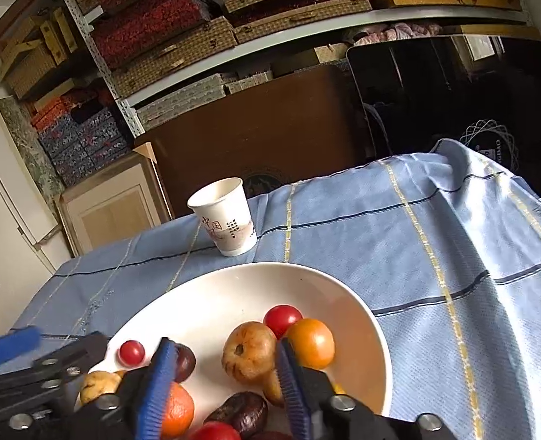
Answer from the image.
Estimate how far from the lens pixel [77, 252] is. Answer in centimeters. About 133.0 cm.
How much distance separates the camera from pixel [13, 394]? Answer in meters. It's roughly 0.070 m from the lens.
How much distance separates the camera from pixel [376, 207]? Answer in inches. It's about 15.0 in away.
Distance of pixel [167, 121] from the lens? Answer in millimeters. About 1176 mm.
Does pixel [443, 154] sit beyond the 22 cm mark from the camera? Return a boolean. True
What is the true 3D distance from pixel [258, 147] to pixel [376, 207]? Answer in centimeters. My estimate is 85.4 cm.
